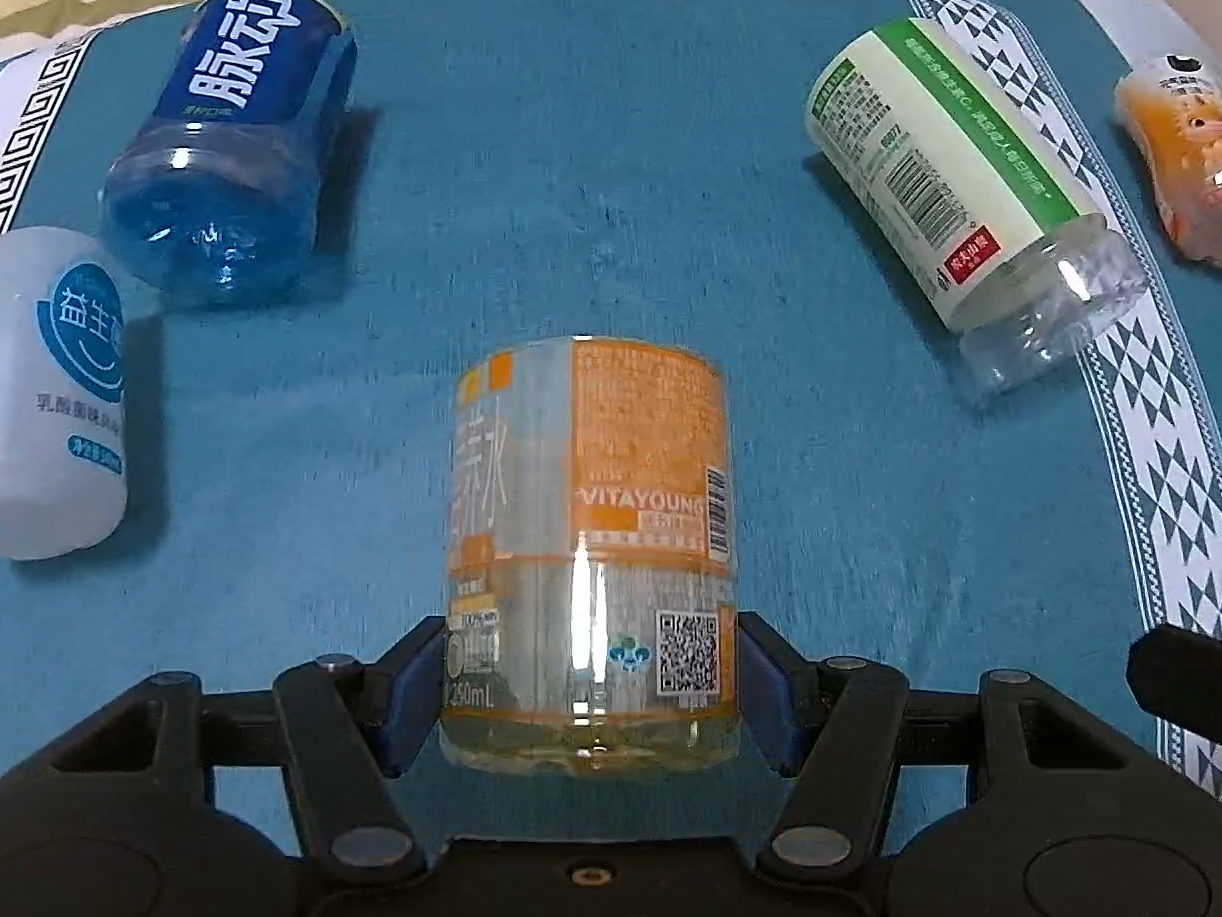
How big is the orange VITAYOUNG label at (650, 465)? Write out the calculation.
Actual size: about 3.8 cm
Edge pixels: (649, 554), (653, 346)
Apparent size = sqrt((653 - 649)^2 + (554 - 346)^2) = 208 px
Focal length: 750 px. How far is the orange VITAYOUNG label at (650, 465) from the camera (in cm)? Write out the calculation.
Distance = focal length * actual size / apparent size = 750 * 3.8 / 208 = 13.7 cm
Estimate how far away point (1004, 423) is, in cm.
20.5
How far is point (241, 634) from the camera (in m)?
0.174
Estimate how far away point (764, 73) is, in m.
0.251
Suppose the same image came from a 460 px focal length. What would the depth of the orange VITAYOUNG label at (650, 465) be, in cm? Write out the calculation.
Distance = focal length * actual size / apparent size = 460 * 3.8 / 208 = 8.4 cm
